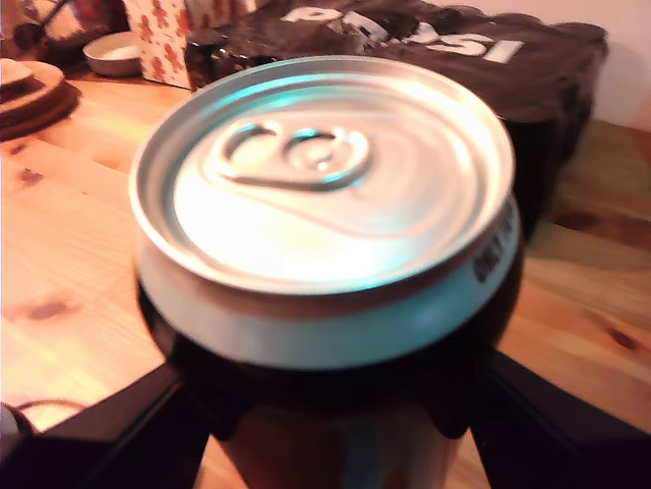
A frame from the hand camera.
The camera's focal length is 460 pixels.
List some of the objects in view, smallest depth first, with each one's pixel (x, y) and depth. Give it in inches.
- black plastic-wrapped can pack: [538, 77]; 15.2 in
- round wooden board: [32, 97]; 23.2 in
- gingerbread print gift bag: [162, 28]; 24.2 in
- round wooden board: [66, 100]; 24.8 in
- white bowl: [117, 54]; 28.4 in

